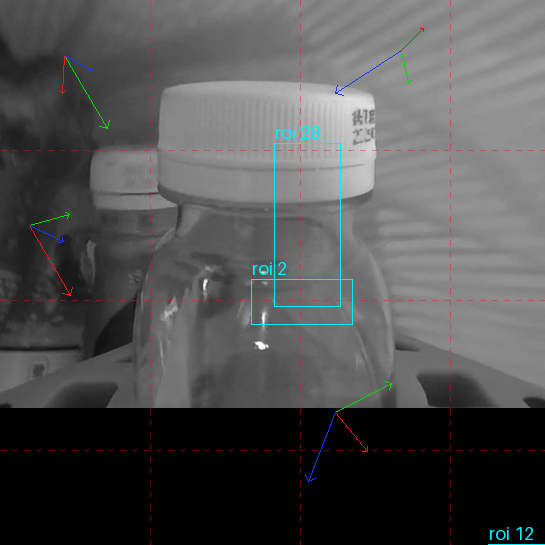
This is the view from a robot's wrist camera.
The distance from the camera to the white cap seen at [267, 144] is 65 millimetres.
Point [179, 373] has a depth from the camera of 62 millimetres.
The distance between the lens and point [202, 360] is 63 millimetres.
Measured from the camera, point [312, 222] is 72 millimetres away.
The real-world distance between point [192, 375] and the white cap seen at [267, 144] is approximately 36 millimetres.
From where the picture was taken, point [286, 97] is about 65 millimetres away.
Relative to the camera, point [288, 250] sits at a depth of 71 millimetres.
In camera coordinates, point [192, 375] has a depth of 62 millimetres.
